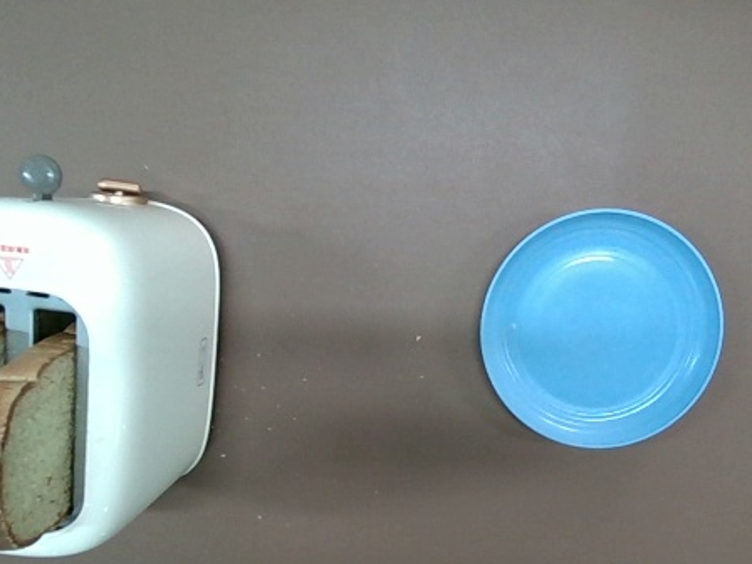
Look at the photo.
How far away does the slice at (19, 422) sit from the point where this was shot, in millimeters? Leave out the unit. 335
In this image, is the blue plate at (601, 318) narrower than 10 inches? Yep.
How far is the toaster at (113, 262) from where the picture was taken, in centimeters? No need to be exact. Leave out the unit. 38
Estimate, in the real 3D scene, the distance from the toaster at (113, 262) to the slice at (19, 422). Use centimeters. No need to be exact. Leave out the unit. 10
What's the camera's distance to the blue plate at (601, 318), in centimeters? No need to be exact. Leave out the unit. 55
